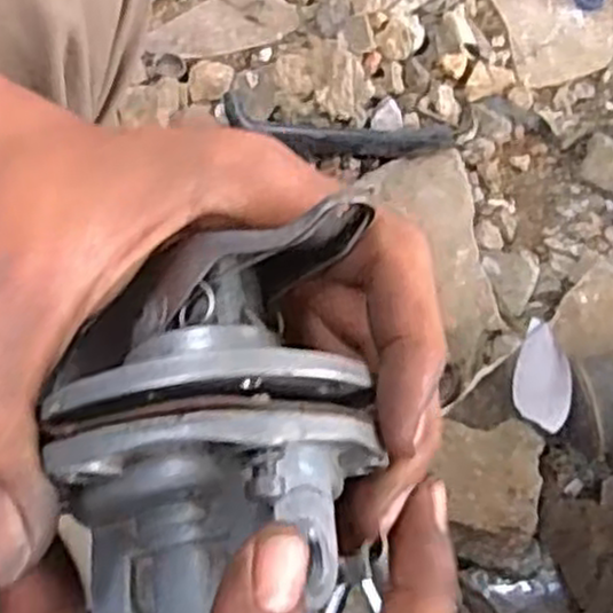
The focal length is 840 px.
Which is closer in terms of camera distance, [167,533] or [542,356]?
[167,533]

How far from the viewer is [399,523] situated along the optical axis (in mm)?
196

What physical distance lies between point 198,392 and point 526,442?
1.778 feet

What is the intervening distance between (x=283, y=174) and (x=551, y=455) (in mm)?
552

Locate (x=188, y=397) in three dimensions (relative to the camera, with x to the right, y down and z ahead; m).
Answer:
(-0.022, 0.016, 0.160)

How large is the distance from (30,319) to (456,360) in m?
0.547

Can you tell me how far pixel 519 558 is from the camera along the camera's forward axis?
641mm

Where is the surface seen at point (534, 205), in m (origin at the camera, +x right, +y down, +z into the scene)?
(0.209, -0.092, 0.751)

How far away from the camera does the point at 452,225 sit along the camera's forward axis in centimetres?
71.7

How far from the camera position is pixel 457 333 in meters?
0.691

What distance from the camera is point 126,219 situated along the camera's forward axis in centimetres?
19.1

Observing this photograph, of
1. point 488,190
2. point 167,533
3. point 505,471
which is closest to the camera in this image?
point 167,533

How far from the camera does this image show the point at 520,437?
662 mm

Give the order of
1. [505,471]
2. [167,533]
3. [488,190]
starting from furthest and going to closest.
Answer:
[488,190] > [505,471] > [167,533]

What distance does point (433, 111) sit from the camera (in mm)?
754

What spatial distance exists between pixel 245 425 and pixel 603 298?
0.603 meters

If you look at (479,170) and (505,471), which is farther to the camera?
(479,170)

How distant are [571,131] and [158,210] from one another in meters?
0.645

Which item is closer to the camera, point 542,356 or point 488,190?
point 542,356

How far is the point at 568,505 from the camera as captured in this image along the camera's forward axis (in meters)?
0.652

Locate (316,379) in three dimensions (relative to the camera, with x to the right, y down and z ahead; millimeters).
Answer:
(2, 14, 170)

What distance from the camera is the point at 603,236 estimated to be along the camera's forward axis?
734mm

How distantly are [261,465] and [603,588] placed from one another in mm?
539
